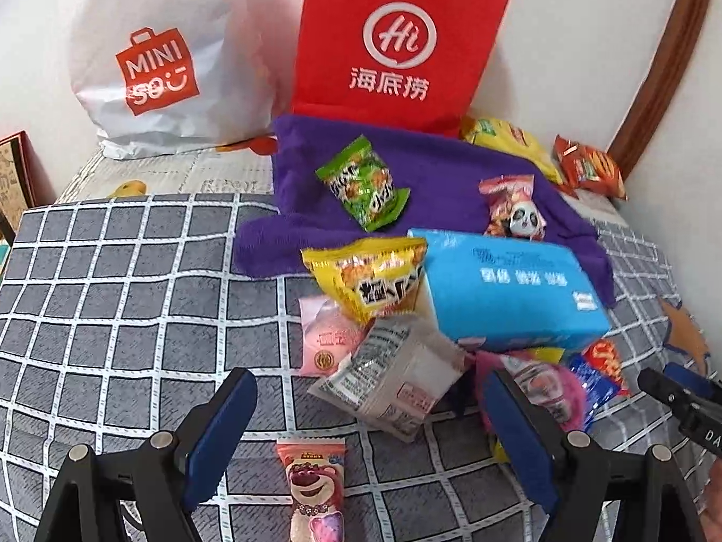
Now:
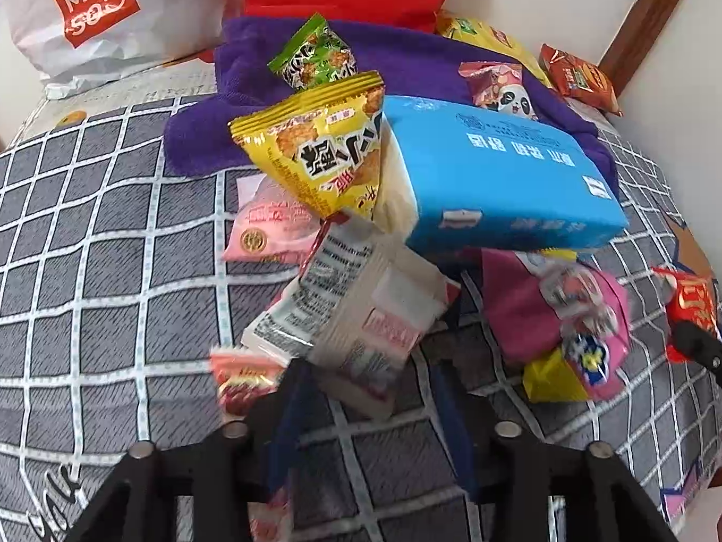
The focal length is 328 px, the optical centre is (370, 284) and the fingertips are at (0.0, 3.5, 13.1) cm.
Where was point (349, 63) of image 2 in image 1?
[387, 182]
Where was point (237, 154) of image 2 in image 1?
[296, 265]
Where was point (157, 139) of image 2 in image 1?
[222, 235]
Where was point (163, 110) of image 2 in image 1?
[224, 205]
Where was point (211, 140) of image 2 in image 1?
[275, 251]
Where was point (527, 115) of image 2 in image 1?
[535, 229]
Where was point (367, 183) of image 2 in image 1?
[405, 309]
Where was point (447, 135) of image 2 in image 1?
[465, 271]
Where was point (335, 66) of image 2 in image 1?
[376, 186]
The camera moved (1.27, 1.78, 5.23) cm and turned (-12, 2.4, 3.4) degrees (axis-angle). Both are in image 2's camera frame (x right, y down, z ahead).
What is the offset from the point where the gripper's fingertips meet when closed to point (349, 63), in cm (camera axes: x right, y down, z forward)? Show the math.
In image 1: (387, 182)
Lens distortion: too large to triangulate
Depth ≈ 20.0 cm
Right of the camera ≈ -1.6 cm
Down from the camera ≈ -16.3 cm
From the fingertips = (right, down, depth) − fingertips = (-1.6, -16.3, 20.0) − (0.0, 3.5, 13.1) = (-1.6, -19.8, 6.9) cm
Would the fingertips close on that exact spot? no
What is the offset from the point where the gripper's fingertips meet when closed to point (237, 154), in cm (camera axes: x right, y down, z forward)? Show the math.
In image 1: (296, 265)
Lens distortion: too large to triangulate
Depth ≈ 16.9 cm
Right of the camera ≈ -7.8 cm
Down from the camera ≈ -7.6 cm
From the fingertips = (right, down, depth) − fingertips = (-7.8, -7.6, 16.9) − (0.0, 3.5, 13.1) = (-7.8, -11.1, 3.8) cm
Would the fingertips close on that exact spot? no
